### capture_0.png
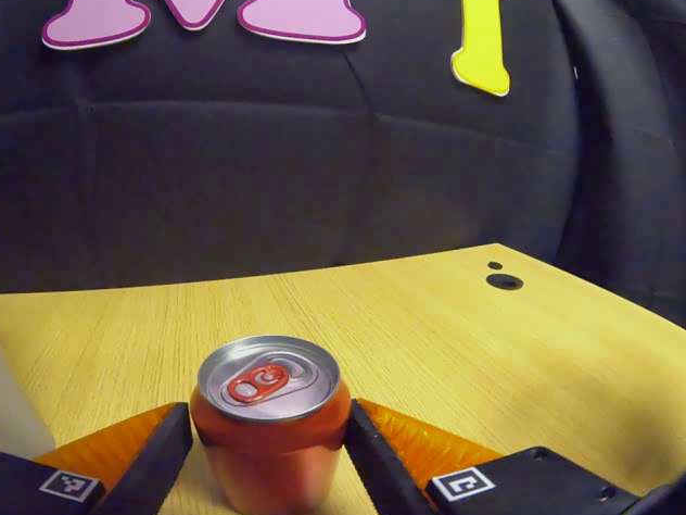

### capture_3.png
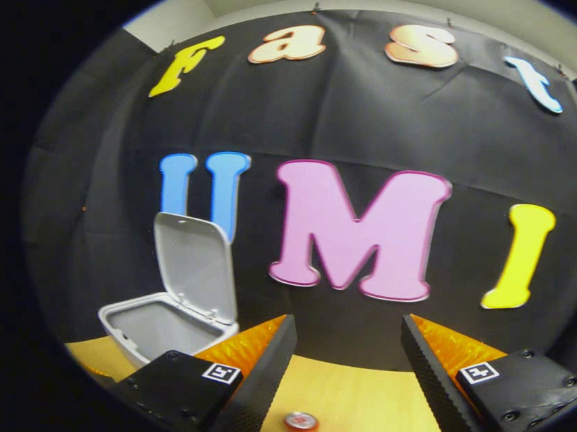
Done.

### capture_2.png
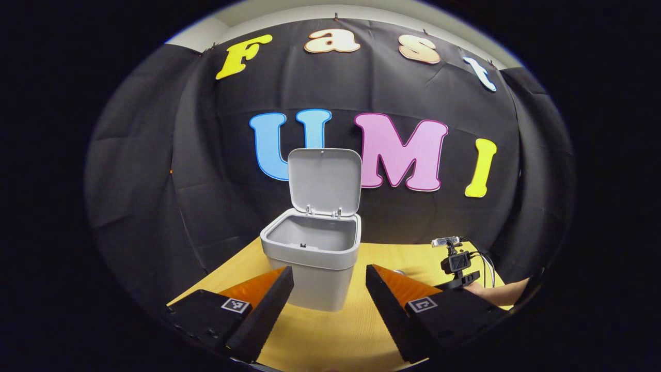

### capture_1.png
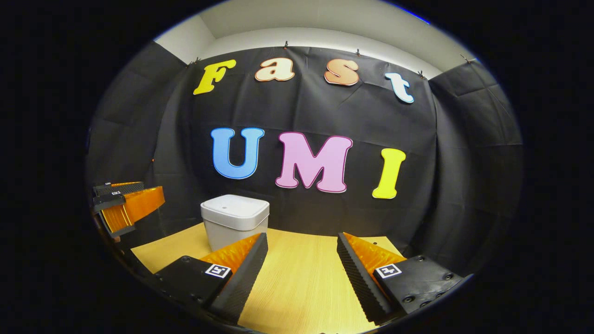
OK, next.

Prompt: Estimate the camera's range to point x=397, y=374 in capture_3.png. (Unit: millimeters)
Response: Roughly 453 millimetres.

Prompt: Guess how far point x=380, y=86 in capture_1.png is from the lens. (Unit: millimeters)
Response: Roughly 655 millimetres.

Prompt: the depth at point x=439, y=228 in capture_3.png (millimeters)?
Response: Roughly 376 millimetres.

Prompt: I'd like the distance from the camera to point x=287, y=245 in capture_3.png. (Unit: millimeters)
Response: Roughly 483 millimetres.

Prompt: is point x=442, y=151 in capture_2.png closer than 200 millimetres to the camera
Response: No.

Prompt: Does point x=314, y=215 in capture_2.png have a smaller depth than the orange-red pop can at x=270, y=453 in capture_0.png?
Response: No.

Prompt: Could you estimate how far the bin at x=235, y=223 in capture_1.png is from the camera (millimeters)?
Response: Roughly 369 millimetres.

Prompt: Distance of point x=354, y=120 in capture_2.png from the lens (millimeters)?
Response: Roughly 530 millimetres.

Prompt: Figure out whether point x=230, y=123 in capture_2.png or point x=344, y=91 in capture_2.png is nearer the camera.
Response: Point x=344, y=91 in capture_2.png.

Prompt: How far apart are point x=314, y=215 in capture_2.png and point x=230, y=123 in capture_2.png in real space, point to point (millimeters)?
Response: Roughly 602 millimetres.

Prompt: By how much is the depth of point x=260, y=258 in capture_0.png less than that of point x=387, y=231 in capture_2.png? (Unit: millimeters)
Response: 257 millimetres.

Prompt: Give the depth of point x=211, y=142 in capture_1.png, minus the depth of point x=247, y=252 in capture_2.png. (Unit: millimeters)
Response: 111 millimetres.

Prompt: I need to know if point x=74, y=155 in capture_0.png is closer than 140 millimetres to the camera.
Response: No.

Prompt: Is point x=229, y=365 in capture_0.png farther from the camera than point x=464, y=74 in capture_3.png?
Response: No.

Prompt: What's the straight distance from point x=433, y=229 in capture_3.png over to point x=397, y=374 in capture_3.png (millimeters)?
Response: Roughly 527 millimetres.

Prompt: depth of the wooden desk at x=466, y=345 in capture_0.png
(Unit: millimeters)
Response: Roughly 344 millimetres.

